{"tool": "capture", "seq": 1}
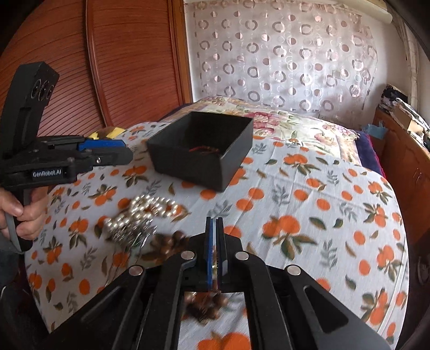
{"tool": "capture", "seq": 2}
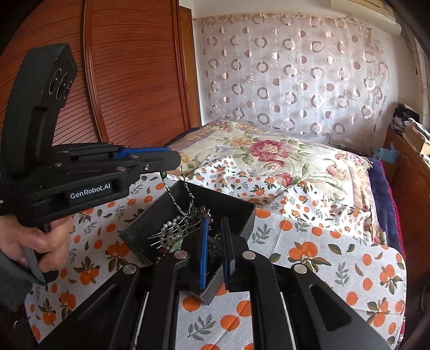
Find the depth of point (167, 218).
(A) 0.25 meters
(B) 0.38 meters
A
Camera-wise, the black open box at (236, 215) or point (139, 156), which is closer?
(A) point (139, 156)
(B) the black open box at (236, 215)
A
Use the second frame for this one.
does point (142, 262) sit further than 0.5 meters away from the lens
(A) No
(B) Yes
A
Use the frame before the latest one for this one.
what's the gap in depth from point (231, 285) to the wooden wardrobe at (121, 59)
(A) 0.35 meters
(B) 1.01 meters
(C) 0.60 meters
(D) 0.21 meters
C
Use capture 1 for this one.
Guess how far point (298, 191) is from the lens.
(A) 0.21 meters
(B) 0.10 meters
A
